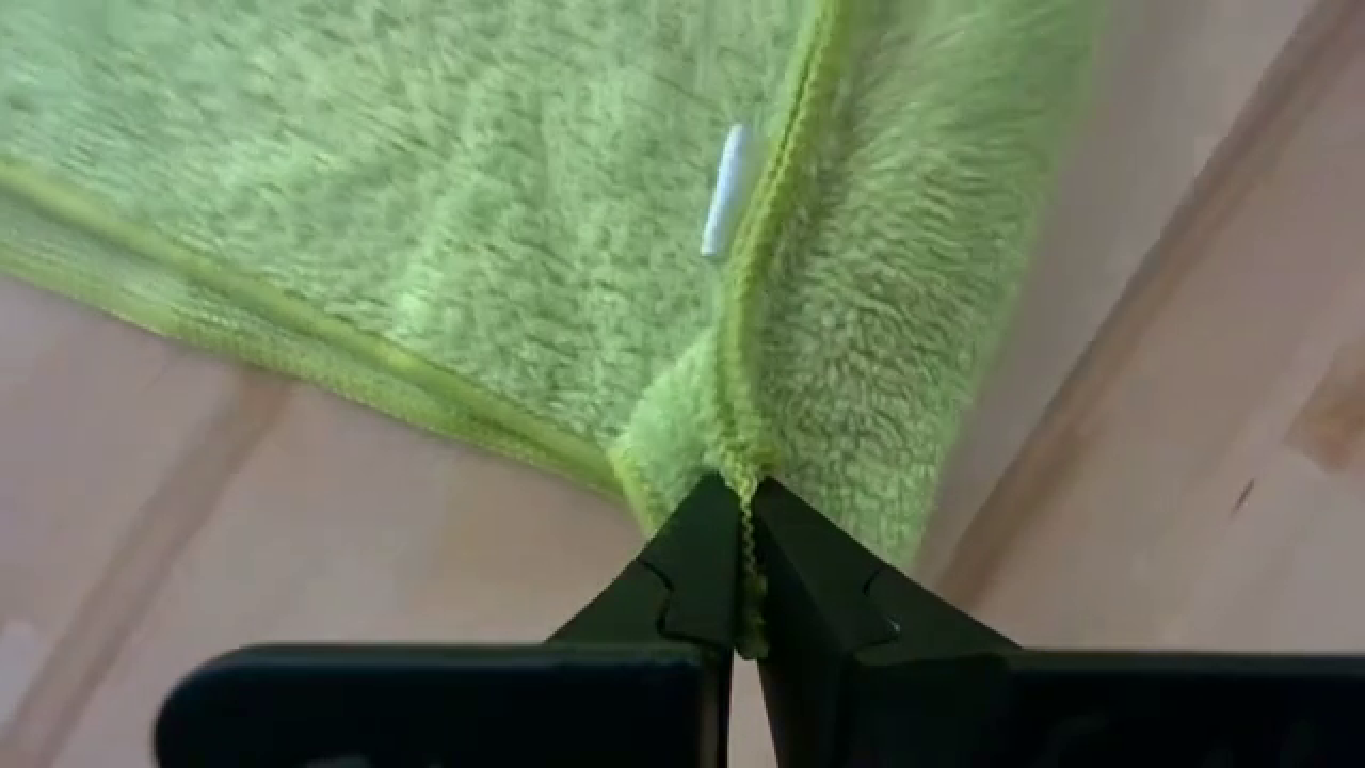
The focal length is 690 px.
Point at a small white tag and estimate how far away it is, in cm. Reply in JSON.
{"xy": [726, 190], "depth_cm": 12.4}
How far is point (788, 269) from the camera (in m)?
0.12
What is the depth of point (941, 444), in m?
0.12
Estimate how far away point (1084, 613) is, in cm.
12.2
